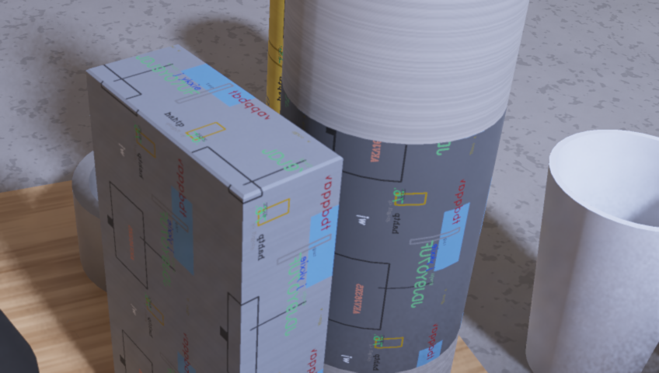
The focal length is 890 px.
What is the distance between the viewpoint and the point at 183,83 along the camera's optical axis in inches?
11.99

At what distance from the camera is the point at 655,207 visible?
0.42 metres

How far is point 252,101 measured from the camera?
29.8 centimetres

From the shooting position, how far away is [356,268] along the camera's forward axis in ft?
1.13

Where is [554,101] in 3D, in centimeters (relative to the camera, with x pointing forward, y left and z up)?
(67.4, -17.0, 6.4)

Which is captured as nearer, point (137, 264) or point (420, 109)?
point (420, 109)

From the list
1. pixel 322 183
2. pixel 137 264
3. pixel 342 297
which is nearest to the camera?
pixel 322 183

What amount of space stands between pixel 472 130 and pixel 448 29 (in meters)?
0.04

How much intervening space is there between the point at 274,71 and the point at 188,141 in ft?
1.03

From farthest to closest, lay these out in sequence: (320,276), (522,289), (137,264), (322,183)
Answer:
(522,289)
(137,264)
(320,276)
(322,183)

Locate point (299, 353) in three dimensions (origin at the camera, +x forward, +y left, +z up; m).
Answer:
(0.312, 0.010, -0.059)

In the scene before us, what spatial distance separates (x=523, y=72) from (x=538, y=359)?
0.33 m

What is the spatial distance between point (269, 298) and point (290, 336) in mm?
25

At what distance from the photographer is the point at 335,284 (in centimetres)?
35.4

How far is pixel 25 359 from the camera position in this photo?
9.05 inches

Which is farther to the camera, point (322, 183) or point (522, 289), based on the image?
point (522, 289)

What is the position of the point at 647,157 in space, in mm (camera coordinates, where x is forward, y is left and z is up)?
(418, -149, 14)

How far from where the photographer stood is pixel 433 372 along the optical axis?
392mm

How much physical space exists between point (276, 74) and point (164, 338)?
280mm

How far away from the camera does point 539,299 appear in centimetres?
41.7

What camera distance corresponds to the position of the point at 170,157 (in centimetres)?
28.0

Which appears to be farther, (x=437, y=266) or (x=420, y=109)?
(x=437, y=266)

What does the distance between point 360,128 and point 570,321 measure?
0.16m
